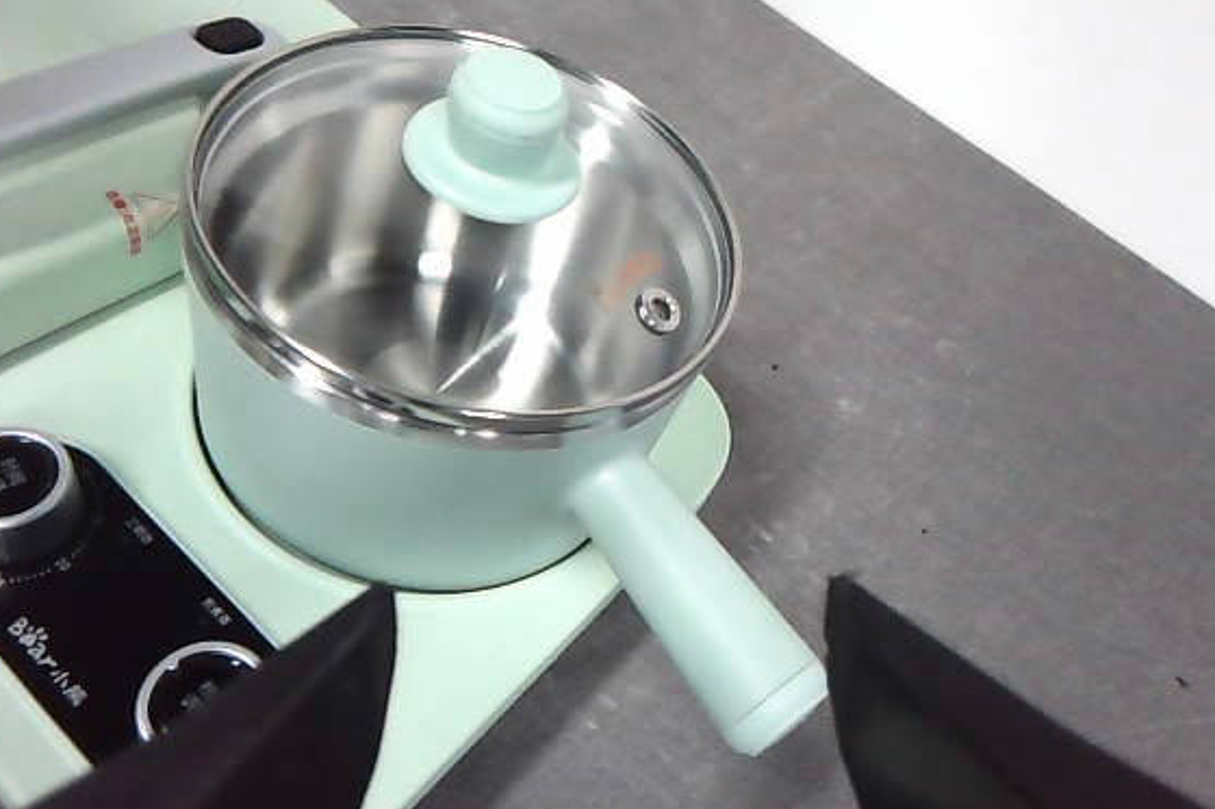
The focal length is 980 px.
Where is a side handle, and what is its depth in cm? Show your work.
Position in the image: (699, 595)
Endpoints: (612, 461), (792, 730)
Size in pixels = √((792 - 612)² + (730 - 461)²) = 324 px
Real size ≈ 8.2 cm
Distance = focal length · real size / size in pixels = 980 · 8.2 / 324 = 24.8 cm
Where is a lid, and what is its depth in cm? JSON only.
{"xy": [467, 220], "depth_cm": 26.3}
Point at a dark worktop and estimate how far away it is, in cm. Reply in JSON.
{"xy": [1025, 382], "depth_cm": 53.2}
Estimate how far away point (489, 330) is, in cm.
26.3
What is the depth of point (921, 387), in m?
0.51
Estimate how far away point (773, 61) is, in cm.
66.9
